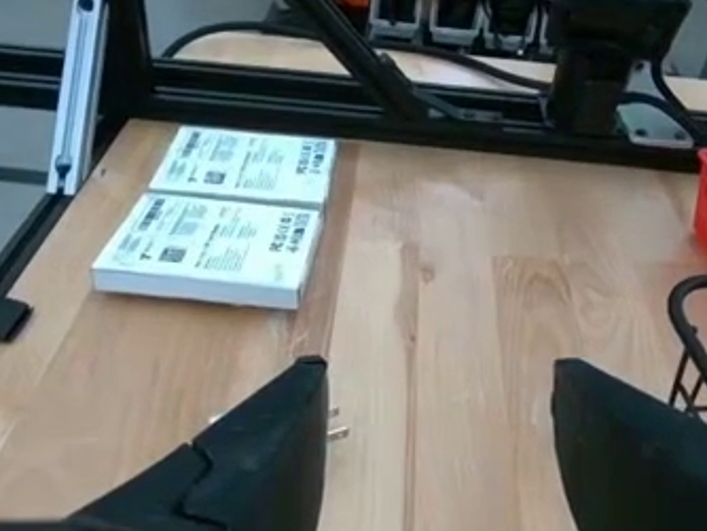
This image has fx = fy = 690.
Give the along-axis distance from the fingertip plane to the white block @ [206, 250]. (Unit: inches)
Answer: 11 inches
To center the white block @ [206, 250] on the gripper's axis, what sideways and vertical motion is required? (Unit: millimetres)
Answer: left: 104 millimetres, down: 72 millimetres
